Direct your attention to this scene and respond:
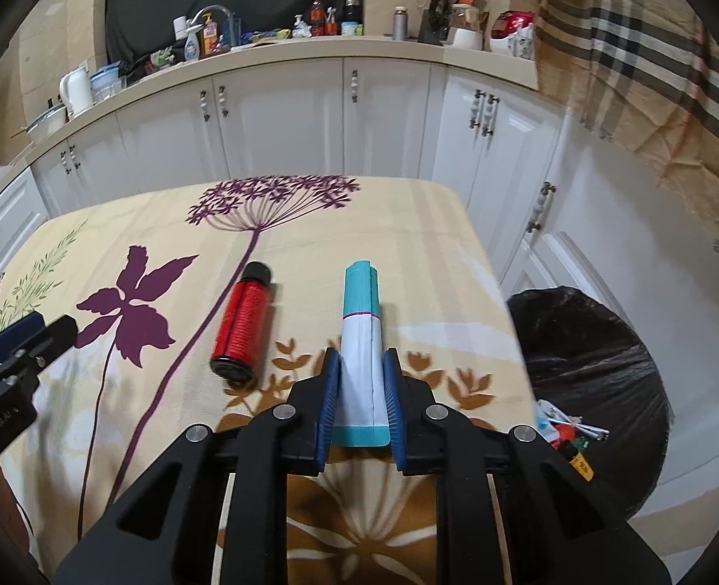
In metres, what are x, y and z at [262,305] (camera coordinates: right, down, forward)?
(-0.053, 0.007, 0.152)

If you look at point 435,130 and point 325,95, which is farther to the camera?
point 435,130

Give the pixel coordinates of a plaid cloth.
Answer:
(641, 79)

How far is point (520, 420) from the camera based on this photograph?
0.389ft

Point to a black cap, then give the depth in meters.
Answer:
[257,273], 0.160 meters

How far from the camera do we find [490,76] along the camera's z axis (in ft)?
1.693

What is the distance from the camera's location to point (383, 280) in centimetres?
18.2

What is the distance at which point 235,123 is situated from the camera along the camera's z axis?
0.801 metres

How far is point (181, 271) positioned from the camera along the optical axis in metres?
0.190

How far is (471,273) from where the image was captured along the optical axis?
0.610 ft

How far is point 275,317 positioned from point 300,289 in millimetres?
25

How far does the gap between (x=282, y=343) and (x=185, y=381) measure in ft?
0.203

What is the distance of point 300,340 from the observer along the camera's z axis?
0.505 feet

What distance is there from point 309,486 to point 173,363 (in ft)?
0.342

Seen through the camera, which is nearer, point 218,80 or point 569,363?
point 569,363

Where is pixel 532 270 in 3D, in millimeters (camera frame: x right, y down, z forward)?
(375, -46, 543)

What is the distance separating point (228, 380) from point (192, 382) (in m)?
0.023

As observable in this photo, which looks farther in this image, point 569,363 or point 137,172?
point 137,172

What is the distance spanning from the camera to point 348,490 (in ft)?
0.335

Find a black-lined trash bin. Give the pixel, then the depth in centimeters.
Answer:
(594, 359), 26.6 centimeters
